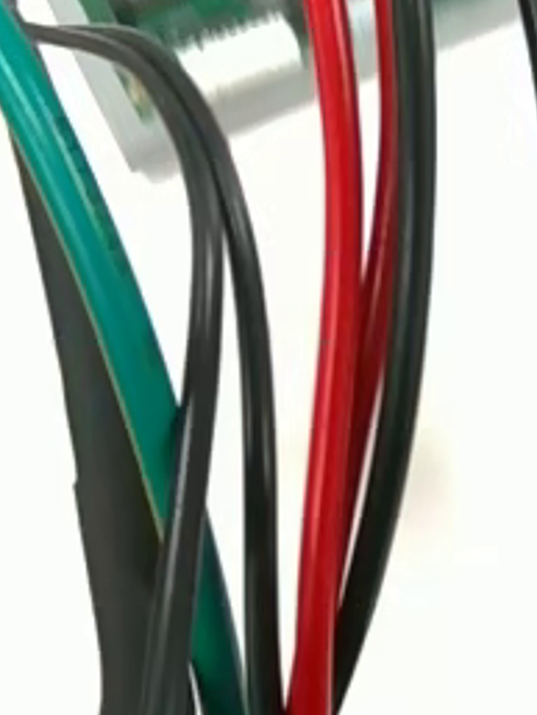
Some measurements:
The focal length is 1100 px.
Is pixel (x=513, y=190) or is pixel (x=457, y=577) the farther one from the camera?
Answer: pixel (x=513, y=190)
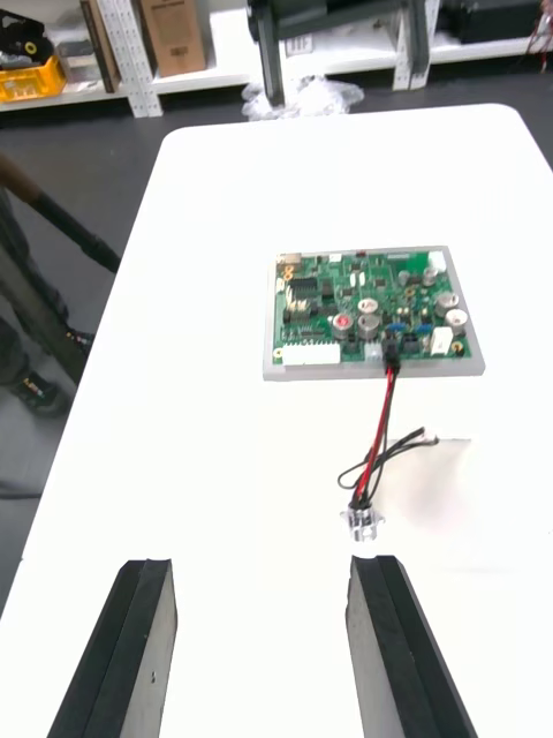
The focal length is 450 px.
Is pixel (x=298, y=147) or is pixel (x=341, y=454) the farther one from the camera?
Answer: pixel (x=298, y=147)
